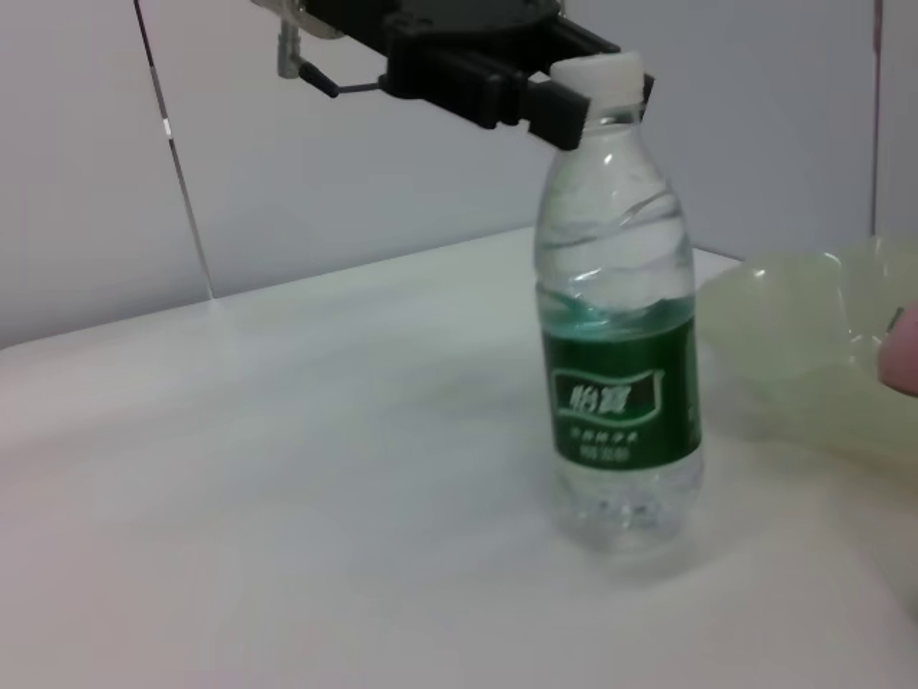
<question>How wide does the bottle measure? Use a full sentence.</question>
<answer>Measured across, the bottle comes to 2.4 inches.</answer>
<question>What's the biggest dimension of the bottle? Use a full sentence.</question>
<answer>The span of the bottle along its longest direction is 8.0 inches.</answer>
